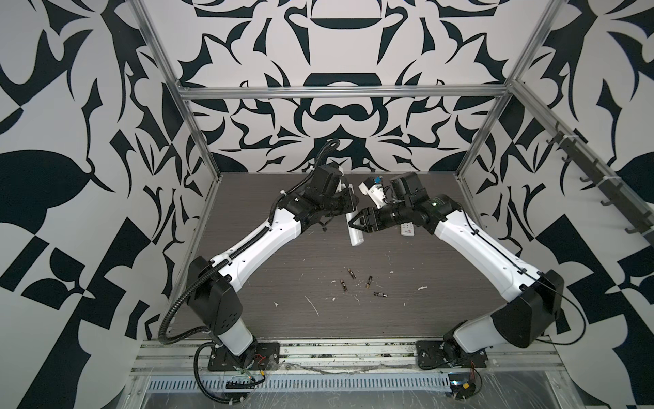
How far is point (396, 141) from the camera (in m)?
1.164
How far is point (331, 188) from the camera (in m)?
0.603
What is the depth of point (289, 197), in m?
0.570
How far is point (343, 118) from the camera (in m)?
1.063
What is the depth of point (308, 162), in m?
1.235
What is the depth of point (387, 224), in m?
0.671
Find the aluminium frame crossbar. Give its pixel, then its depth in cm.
(379, 91), 93.5 cm
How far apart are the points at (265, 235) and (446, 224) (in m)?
0.361
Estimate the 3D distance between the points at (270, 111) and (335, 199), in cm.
56.2
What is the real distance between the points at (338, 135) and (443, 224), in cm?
70.5
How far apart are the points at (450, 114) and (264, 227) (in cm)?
92.1
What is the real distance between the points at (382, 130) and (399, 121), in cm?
7.7
